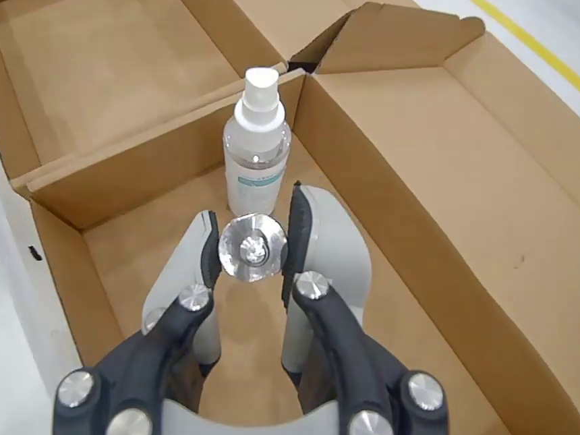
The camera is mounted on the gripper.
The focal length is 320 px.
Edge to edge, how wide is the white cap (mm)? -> Roughly 21 mm
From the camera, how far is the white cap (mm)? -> Roughly 148 mm
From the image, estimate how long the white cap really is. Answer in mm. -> Roughly 33 mm
